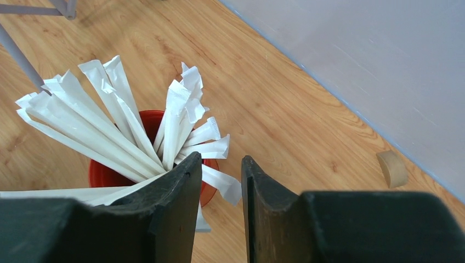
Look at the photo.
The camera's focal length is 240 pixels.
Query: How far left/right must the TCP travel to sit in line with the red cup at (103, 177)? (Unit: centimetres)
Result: left 11.4 centimetres
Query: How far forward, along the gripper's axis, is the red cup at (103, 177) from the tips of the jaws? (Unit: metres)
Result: approximately 0.025 metres
